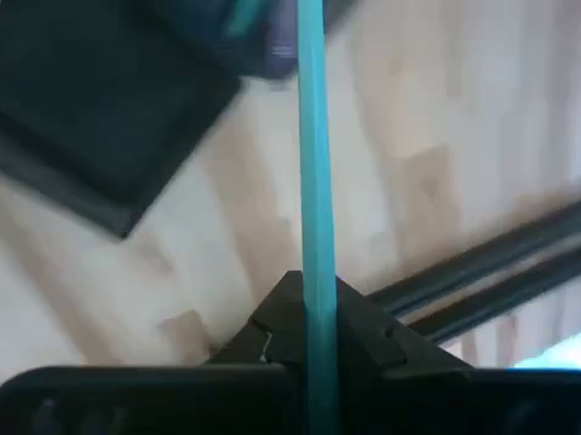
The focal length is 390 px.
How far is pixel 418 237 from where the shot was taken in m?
0.325

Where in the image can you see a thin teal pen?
[311, 169]

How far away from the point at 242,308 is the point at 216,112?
0.148 m

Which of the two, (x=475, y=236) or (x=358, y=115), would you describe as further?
(x=475, y=236)

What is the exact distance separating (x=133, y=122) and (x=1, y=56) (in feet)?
0.218

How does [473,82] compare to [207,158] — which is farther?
[473,82]

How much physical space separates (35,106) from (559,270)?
1.430 feet

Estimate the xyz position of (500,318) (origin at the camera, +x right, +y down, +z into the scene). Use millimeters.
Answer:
(210, 102, 401)

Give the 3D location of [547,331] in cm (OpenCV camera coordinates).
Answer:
(28.2, 12.6, 44.0)

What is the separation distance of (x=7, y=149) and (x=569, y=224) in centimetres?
42.5

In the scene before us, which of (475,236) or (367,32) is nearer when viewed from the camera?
(367,32)

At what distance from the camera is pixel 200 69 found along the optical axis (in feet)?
0.707

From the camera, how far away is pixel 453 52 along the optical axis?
0.873ft

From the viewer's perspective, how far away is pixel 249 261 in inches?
11.09

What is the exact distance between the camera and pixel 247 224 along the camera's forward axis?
10.58 inches

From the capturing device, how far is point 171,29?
20.1 centimetres

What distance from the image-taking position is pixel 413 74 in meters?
0.263

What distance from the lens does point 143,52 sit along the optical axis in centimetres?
20.1
